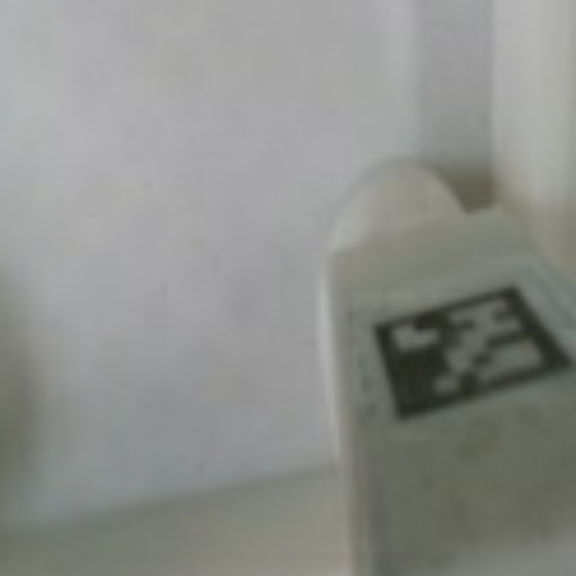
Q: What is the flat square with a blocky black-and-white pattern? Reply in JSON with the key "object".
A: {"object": "fiducial marker"}
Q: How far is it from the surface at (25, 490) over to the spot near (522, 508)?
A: The distance separating the surface at (25, 490) and the spot near (522, 508) is roughly 0.111 metres.
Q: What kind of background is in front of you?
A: A plain, pale wall-like surface
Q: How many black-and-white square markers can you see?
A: You can see one black-and-white square marker.
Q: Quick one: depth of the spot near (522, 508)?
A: The spot near (522, 508) lies at roughly 0.067 metres from the camera.
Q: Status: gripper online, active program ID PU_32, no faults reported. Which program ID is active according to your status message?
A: The active program ID is PU_32.
